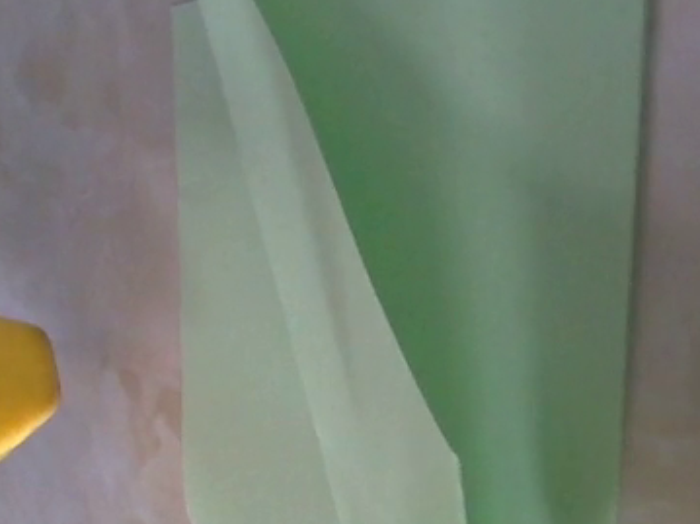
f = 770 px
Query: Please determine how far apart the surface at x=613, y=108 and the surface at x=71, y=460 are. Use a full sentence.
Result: From the surface at x=613, y=108 to the surface at x=71, y=460 it is 16.5 cm.
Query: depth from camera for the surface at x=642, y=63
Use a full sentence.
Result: The range from the camera to the surface at x=642, y=63 is 8.6 cm.
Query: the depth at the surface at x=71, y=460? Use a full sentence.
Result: Looking through the camera, the surface at x=71, y=460 is about 20.0 cm away.
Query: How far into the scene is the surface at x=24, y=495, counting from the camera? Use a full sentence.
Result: From where the picture was taken, the surface at x=24, y=495 is about 22.3 cm away.
